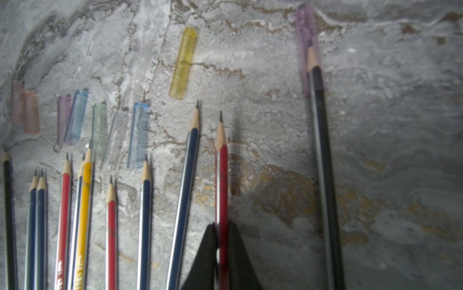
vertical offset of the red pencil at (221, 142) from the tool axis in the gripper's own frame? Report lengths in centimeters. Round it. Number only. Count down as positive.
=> -4
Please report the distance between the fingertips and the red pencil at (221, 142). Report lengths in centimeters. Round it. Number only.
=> 5
